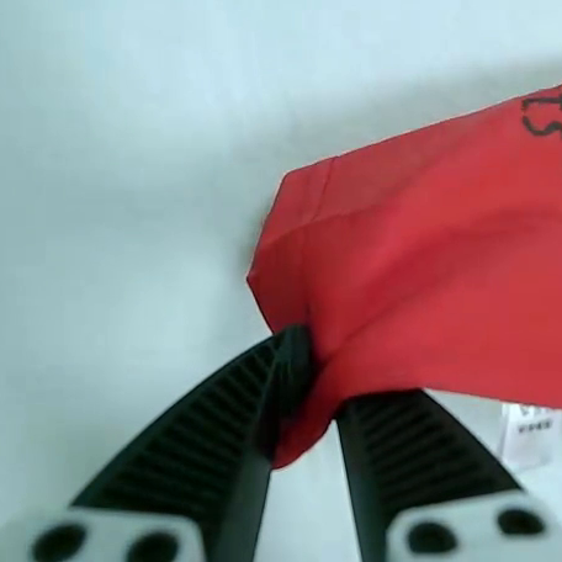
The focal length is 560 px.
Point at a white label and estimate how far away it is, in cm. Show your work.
Position in the image: (526, 434)
Endpoints: (501, 436), (555, 443)
Size in the image = √((555 − 501)² + (443 − 436)²) = 54 px
True size ≈ 2.1 cm
Depth = focal length × true size ÷ size in the image = 560 × 2.1 ÷ 54 = 21.8 cm
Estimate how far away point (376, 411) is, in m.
0.11
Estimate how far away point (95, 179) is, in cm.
20.8
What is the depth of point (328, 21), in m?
0.19
